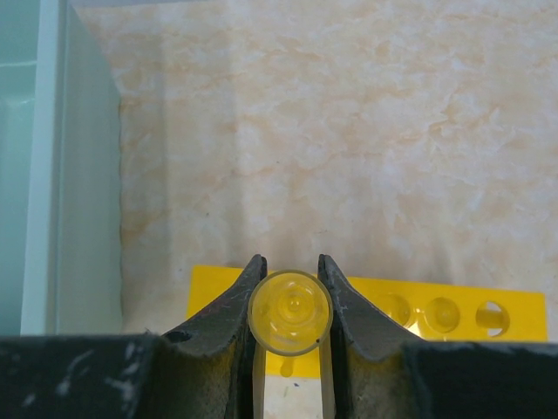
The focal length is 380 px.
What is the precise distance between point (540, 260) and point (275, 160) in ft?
0.859

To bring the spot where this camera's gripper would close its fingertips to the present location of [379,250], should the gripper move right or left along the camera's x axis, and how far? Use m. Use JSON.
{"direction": "right", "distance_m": 0.084}

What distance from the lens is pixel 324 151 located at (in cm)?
36.3

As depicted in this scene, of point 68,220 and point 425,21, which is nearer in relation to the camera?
point 68,220

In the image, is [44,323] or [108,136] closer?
[44,323]

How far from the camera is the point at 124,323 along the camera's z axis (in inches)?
12.87

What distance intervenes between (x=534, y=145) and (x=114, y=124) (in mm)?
405

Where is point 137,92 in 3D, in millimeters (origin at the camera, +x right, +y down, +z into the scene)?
(-141, -118, 388)

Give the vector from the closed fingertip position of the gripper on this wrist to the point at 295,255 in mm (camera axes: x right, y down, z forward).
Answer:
(8, 19, 188)

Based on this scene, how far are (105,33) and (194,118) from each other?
0.466ft

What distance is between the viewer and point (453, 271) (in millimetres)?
326

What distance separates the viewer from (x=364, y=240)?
13.29 inches

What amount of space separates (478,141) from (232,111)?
24.5 centimetres

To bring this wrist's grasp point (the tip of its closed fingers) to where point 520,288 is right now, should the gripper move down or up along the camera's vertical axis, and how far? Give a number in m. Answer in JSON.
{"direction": "down", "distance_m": 0.049}

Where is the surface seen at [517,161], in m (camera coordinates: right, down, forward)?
(0.234, -0.048, 0.352)

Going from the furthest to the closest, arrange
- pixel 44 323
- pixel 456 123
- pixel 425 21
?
1. pixel 425 21
2. pixel 456 123
3. pixel 44 323

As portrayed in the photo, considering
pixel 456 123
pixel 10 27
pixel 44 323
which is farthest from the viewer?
pixel 456 123

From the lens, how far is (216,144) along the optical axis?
36.9 cm

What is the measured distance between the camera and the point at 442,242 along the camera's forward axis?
1.096 feet

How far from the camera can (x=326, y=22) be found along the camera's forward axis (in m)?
0.402

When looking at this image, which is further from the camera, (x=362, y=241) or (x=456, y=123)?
(x=456, y=123)

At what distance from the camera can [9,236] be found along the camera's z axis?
350mm

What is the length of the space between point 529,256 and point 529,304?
119mm

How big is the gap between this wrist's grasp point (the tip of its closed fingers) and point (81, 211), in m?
0.170

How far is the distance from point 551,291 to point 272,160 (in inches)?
11.06

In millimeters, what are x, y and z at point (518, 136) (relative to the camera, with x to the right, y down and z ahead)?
(239, -73, 358)

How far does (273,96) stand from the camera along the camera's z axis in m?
0.381
